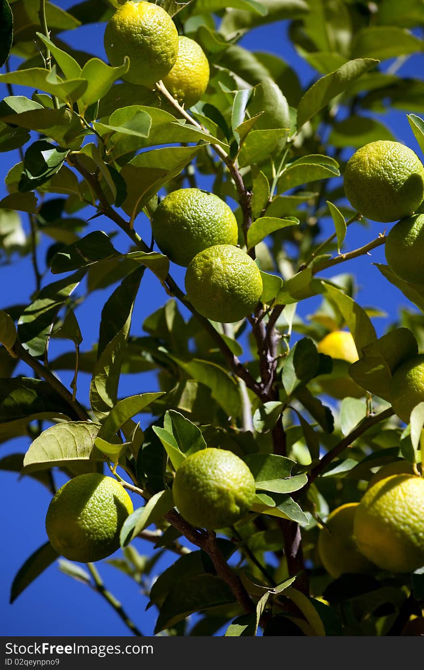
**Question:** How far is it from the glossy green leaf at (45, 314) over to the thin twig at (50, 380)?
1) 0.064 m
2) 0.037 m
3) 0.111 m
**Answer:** 1

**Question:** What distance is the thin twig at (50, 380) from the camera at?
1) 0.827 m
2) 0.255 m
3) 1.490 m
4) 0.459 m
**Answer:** 1

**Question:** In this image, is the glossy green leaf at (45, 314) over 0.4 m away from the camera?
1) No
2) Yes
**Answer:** 2

